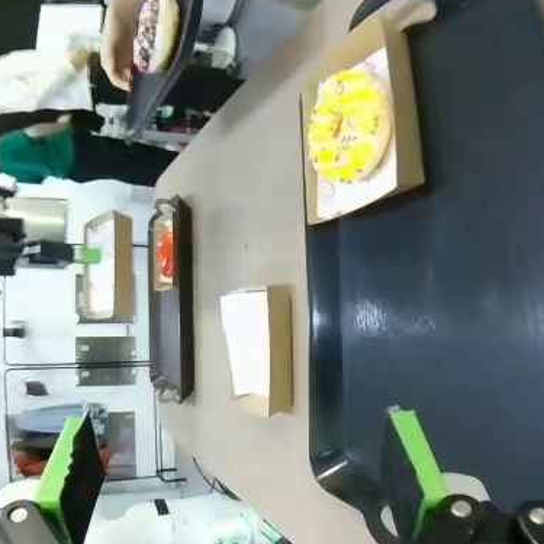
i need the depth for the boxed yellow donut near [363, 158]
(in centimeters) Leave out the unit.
37.9
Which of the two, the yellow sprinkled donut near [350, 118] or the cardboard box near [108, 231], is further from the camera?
cardboard box
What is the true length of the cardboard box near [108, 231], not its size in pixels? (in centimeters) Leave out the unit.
14.8
